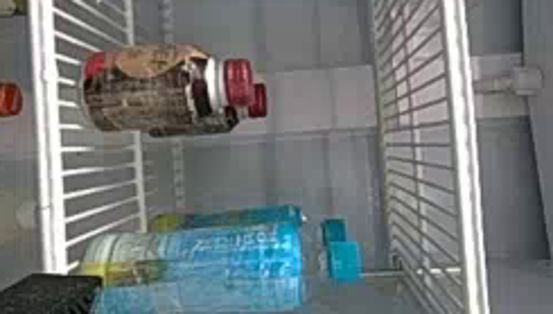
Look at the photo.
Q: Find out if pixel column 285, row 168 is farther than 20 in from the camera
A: yes
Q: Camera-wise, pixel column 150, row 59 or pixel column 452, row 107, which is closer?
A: pixel column 452, row 107
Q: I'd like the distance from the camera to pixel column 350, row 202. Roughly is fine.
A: 27 in
